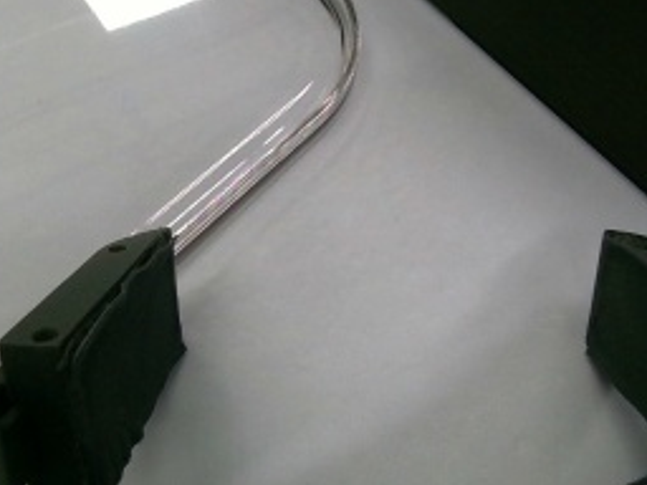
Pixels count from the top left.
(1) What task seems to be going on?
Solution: The gripper is held open above a pale surface, but the exact task isn't clear.
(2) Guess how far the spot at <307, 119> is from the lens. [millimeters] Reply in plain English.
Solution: Somewhere near 128 millimeters.
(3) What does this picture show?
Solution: A gripper's two dark jaws are open over a pale, smooth surface, with a shiny, transparent curved object and a black area beyond them.
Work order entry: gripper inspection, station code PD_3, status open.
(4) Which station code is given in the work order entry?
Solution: The station code is PD_3.
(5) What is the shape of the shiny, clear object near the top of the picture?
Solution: Long and thin with a curved bend
